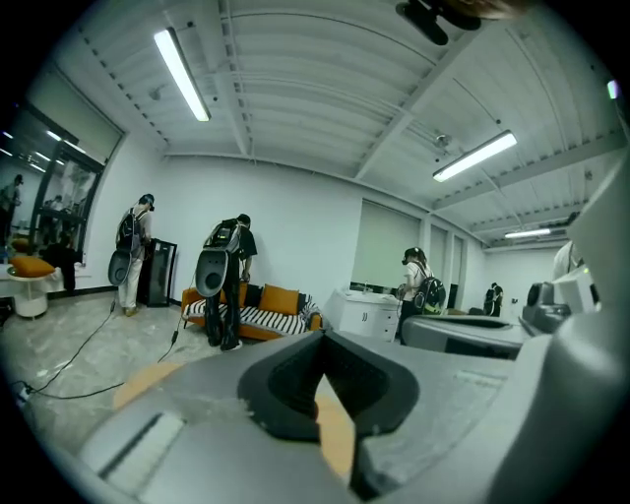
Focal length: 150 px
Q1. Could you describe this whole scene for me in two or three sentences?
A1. This is a fisheye view of a bright room with white walls, a white beamed ceiling and long strip lights. Several people wearing backpacks and caps stand around the room near furniture, including a sofa and a white cabinet. A grey device with a black, pointed opening fills the foreground.

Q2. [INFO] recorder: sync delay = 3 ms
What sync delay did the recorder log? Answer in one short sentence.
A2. The recorder logged a sync delay of 3 ms.

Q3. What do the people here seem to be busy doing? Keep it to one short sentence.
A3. They seem to be working at separate spots around the room while wearing backpack gear, though the exact task isn't clear.

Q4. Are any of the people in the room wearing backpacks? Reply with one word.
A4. Yes

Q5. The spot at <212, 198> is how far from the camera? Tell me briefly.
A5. Estimated at 202 cm.

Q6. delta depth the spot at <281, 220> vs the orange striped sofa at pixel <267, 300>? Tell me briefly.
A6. By about 34 cm.

